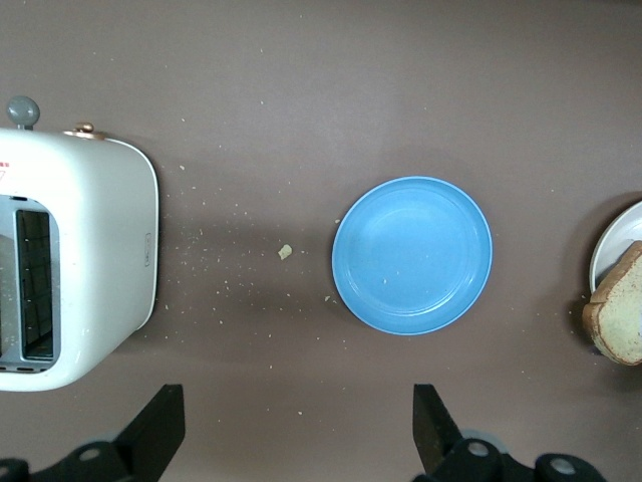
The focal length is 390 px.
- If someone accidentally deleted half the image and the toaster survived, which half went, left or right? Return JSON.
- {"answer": "right"}
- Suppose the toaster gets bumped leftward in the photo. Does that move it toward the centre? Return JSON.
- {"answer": "no"}
